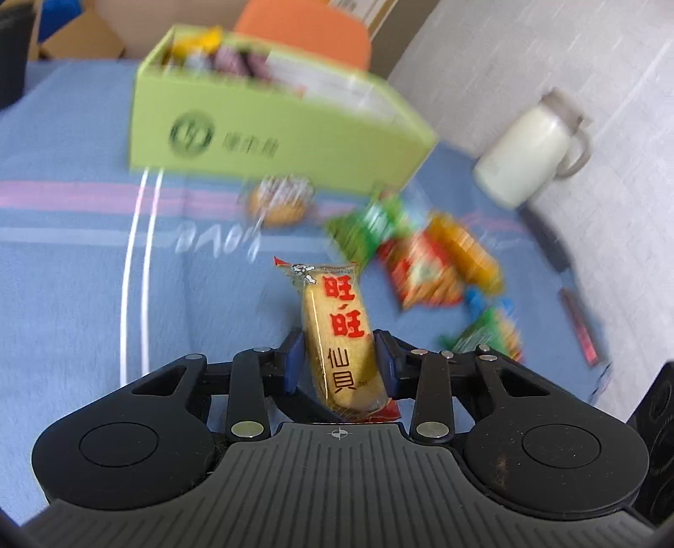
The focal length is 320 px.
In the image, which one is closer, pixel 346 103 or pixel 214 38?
pixel 214 38

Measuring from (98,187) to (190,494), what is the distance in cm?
24.2

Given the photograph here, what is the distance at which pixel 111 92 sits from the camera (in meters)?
0.254

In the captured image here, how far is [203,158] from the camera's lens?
0.230 meters

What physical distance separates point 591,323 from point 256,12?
0.933m

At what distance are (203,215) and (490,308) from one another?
254 mm

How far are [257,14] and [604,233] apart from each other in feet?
2.814

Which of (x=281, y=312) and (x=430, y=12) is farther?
(x=430, y=12)

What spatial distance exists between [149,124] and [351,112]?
16.3 cm

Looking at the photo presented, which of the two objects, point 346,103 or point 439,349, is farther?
point 346,103

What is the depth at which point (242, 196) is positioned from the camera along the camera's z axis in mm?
253

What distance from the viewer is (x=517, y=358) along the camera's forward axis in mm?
253

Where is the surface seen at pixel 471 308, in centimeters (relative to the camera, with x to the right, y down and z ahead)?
(12.6, 4.4, 29.1)

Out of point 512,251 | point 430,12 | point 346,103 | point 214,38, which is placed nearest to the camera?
point 214,38

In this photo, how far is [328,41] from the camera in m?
0.617

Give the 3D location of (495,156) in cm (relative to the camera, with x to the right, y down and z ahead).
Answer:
(30.1, -21.4, 54.7)

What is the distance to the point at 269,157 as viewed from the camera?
253 mm

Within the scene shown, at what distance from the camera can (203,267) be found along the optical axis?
0.644 ft

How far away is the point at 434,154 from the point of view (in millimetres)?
546

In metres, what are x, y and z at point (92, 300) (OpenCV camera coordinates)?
(-0.150, 0.022, 0.143)

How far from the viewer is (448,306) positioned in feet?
0.951

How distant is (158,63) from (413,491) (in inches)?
12.61

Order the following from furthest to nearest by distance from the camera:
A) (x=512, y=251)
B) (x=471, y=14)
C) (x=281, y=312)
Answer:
(x=471, y=14) → (x=512, y=251) → (x=281, y=312)
